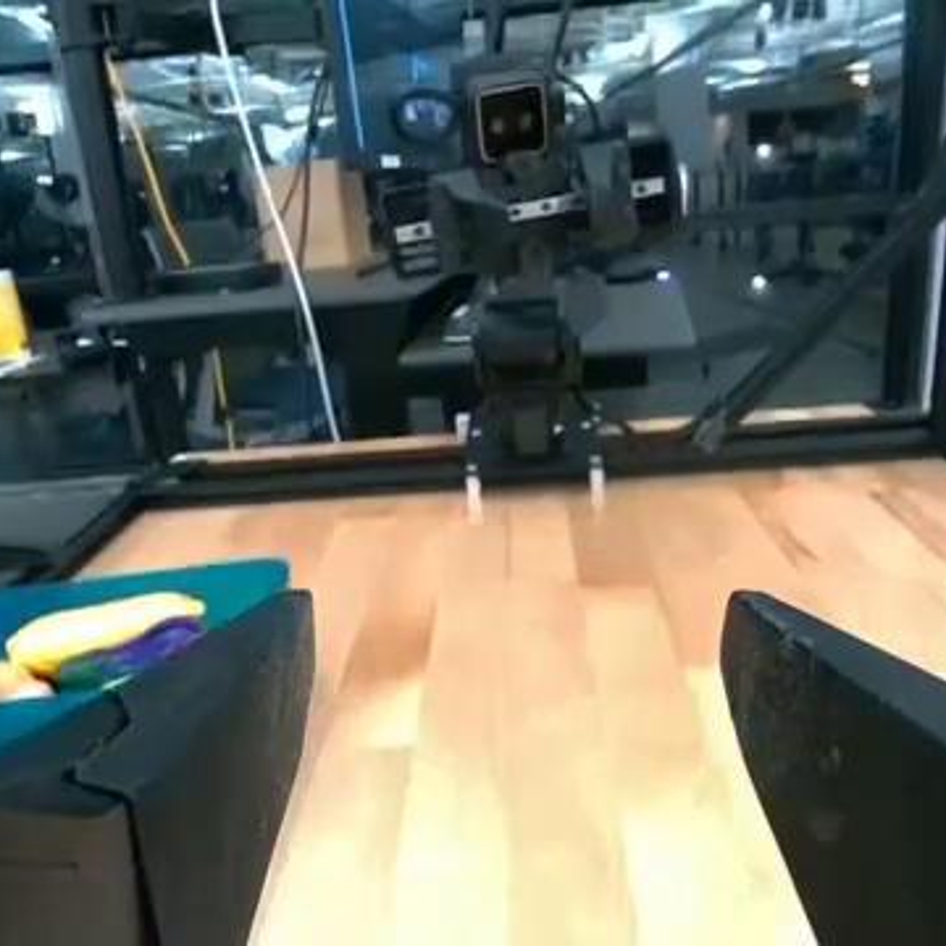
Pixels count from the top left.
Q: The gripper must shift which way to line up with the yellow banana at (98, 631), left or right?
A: It's left for the yellow banana at (98, 631).
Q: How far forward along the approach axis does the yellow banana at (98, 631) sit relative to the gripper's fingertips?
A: 28.9 cm.
